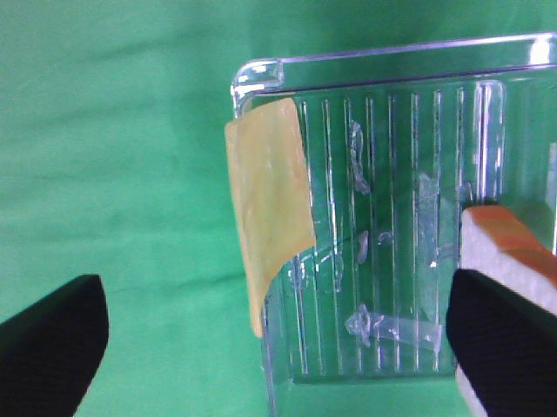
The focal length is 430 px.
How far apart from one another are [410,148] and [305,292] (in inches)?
3.92

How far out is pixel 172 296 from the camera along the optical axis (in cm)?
25.7

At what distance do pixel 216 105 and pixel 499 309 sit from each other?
16.8 cm

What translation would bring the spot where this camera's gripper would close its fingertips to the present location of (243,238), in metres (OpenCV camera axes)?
(-0.013, -0.012, 0.050)

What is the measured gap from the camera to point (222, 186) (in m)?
0.237

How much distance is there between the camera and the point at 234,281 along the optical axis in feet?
0.826

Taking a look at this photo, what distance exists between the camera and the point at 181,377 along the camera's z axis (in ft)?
0.893

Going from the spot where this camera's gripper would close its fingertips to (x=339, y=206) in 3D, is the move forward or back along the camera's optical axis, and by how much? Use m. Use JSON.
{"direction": "forward", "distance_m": 0.114}

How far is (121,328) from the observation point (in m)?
0.266

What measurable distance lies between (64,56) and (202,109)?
0.246ft

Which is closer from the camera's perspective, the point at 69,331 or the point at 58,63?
the point at 69,331

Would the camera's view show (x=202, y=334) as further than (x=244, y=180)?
Yes

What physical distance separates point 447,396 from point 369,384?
0.048 metres

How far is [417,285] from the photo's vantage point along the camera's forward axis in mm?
243

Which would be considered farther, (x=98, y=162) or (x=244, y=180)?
(x=98, y=162)

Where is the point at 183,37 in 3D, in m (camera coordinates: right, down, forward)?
(-0.047, -0.077, 0.218)

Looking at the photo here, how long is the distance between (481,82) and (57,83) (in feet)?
0.711

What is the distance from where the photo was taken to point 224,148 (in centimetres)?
23.1

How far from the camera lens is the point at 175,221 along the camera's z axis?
0.244 meters

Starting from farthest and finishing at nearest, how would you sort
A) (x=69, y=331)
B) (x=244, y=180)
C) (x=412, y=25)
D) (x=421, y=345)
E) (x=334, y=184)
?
(x=421, y=345)
(x=334, y=184)
(x=412, y=25)
(x=244, y=180)
(x=69, y=331)

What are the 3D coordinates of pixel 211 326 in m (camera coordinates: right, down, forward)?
(-0.040, 0.083, 0.261)

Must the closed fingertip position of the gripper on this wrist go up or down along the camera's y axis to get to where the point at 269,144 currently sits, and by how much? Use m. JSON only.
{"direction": "up", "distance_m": 0.053}

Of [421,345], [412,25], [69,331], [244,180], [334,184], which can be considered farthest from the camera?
[421,345]

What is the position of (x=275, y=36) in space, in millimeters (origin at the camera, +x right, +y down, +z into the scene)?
(-1, -77, 215)

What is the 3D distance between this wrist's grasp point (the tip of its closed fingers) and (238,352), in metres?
0.161

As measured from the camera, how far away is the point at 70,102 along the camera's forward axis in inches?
9.06
